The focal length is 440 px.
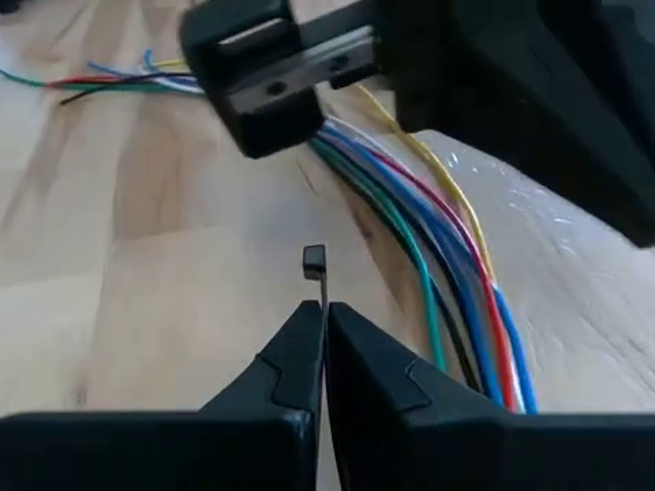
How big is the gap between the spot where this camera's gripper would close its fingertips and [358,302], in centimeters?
2.8

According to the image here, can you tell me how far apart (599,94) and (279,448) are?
107mm

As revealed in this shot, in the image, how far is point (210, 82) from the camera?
0.12 metres

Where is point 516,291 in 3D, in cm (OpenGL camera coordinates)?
(5.7, -1.4, -14.1)

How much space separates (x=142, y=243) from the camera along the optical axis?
0.509 feet

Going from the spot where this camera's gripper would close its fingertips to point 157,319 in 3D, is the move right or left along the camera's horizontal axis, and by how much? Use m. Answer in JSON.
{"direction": "left", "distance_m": 0.051}

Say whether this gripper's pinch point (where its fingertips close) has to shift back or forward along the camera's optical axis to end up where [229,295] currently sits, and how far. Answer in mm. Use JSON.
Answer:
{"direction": "forward", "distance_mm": 28}

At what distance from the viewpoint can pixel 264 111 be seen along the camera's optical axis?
0.16 m

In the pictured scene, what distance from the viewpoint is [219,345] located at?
123 mm

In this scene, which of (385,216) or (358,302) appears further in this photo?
(385,216)

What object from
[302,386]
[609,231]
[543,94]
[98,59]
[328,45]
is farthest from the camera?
[98,59]

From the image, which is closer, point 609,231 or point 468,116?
point 468,116

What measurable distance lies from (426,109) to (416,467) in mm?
113

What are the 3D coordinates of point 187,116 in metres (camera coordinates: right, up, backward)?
(-0.075, 0.069, -0.230)

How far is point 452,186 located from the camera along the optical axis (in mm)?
181

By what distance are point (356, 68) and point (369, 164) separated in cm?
5.8

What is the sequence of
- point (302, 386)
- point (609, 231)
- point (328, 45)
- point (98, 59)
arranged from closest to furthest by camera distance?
1. point (302, 386)
2. point (328, 45)
3. point (609, 231)
4. point (98, 59)

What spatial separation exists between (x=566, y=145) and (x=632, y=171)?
0.01 meters

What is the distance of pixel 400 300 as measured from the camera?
13.7 centimetres

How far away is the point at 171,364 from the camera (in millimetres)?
118

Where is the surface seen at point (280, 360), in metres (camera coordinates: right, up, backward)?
(-0.008, -0.019, -0.071)

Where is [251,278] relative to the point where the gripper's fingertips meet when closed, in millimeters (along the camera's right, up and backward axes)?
(-25, 8, -33)

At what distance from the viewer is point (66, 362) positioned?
0.12 m

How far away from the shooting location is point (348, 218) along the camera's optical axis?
0.17 metres

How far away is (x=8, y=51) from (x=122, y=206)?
0.26m

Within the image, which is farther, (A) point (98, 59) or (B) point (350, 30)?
(A) point (98, 59)
